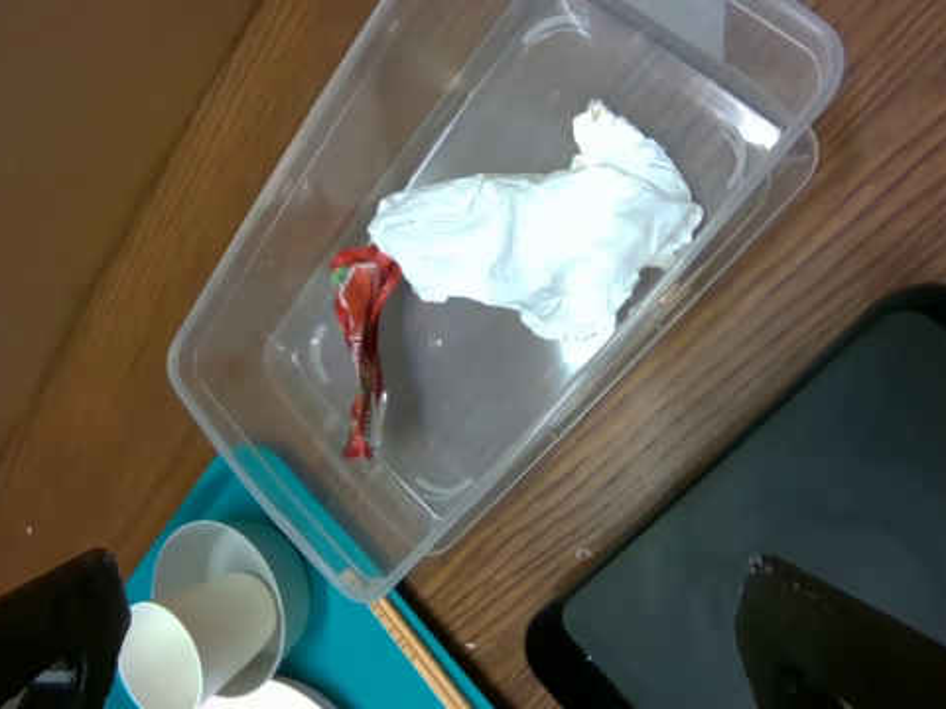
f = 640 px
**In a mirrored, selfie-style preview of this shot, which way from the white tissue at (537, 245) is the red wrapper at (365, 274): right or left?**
right

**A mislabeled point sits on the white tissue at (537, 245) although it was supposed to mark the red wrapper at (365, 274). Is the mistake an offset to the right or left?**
right

